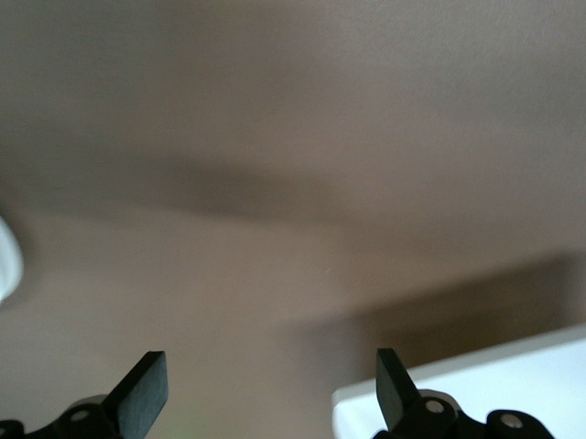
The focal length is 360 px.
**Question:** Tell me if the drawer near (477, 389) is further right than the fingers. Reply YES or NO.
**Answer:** YES

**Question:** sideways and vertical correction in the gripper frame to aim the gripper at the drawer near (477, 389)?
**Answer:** 14.9 cm right / 7.4 cm down

